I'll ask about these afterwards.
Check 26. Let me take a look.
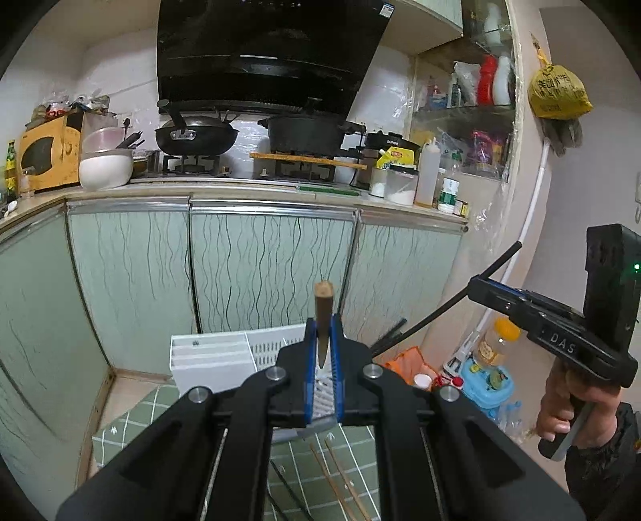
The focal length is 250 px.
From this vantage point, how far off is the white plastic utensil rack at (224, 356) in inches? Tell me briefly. Depth: 10.5 inches.
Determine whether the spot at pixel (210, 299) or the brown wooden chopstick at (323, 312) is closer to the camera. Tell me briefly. The brown wooden chopstick at (323, 312), it seems.
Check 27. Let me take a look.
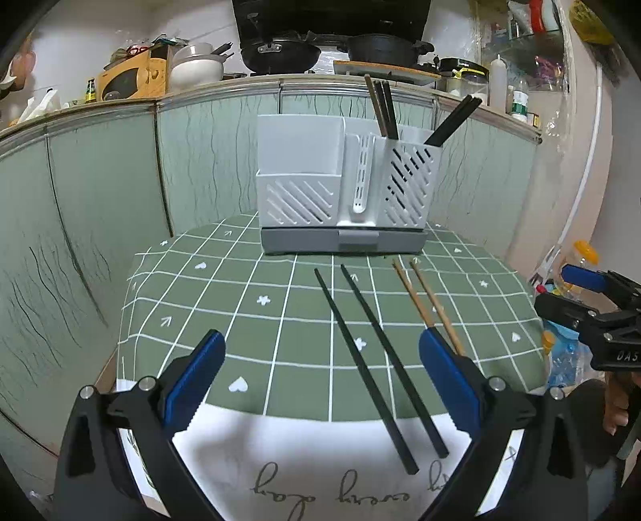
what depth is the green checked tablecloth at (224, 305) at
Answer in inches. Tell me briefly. 9.6 inches, roughly.
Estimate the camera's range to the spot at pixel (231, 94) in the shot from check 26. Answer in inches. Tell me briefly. Depth: 32.8 inches.
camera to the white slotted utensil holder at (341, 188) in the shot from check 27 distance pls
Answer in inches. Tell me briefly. About 11.8 inches.
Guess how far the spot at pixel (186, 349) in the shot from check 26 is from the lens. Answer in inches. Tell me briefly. Around 10.2 inches.
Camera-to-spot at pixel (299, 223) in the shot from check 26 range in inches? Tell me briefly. That's 25.2 inches.
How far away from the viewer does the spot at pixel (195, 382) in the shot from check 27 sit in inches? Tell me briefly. Maybe 3.1 inches.
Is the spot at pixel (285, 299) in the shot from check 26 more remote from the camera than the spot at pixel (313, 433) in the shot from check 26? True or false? True
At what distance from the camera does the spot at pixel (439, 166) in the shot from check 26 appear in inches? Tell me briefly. Its depth is about 30.9 inches.
